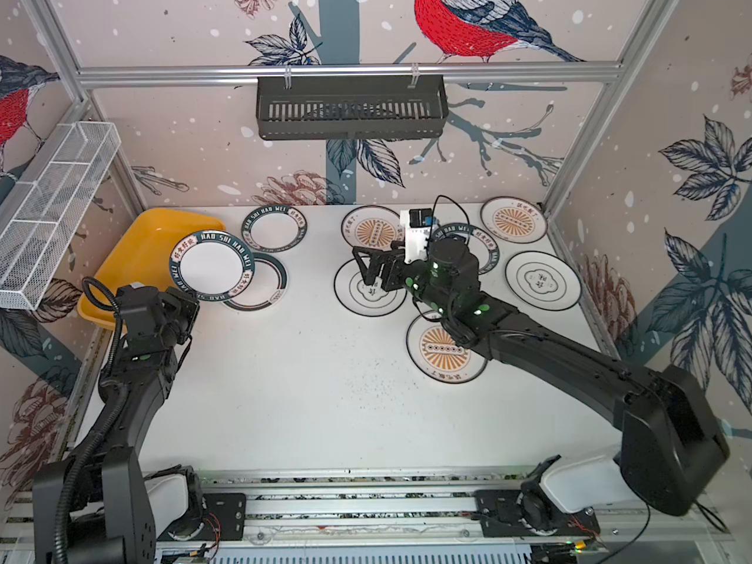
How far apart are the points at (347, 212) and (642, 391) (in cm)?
83.9
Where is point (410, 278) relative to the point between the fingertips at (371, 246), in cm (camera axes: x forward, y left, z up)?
-10.3, -5.2, -5.1
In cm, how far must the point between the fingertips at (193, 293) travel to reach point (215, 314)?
15.1
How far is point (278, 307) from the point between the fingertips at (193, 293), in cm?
21.4
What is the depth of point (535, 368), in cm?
65.7
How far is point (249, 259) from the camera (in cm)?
95.7
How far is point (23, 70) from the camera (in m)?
0.814
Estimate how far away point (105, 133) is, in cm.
88.8
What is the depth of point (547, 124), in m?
1.061
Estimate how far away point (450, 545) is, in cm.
72.3
